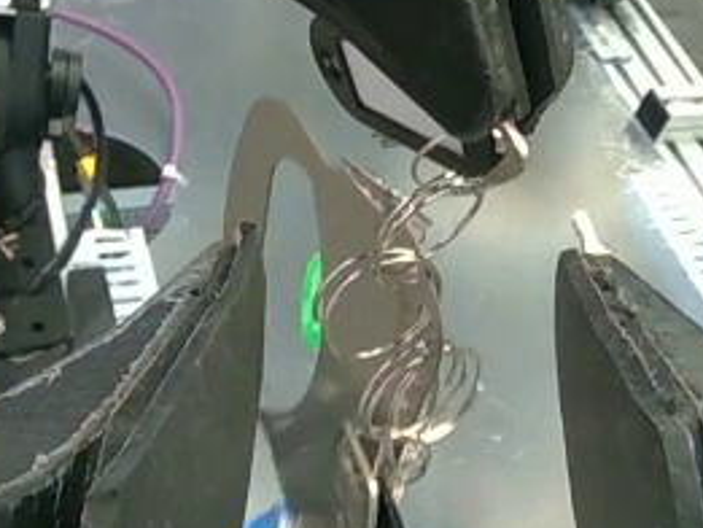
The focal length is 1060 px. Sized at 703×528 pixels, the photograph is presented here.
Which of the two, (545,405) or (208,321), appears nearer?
(208,321)

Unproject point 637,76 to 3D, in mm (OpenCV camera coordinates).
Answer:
(222, -145, 797)

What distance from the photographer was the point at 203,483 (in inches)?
4.33

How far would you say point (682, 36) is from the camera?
2.316 metres

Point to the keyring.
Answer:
(413, 208)

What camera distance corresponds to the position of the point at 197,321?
11.1cm

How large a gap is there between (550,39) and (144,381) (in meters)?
0.073

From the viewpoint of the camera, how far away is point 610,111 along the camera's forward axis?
2.506 ft

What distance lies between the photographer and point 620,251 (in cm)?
67.6

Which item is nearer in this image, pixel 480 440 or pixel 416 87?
pixel 416 87

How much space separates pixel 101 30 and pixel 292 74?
0.413ft

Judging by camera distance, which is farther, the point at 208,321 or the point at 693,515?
the point at 208,321

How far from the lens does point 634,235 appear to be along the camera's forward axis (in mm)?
688

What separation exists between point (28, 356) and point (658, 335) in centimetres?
47.0

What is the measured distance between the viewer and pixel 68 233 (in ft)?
1.746

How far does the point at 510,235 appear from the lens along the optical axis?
2.170ft

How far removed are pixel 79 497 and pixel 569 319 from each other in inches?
2.97

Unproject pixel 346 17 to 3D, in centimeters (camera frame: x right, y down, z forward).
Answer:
(-0.1, -3.5, 15.0)

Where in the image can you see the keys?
[343,523]
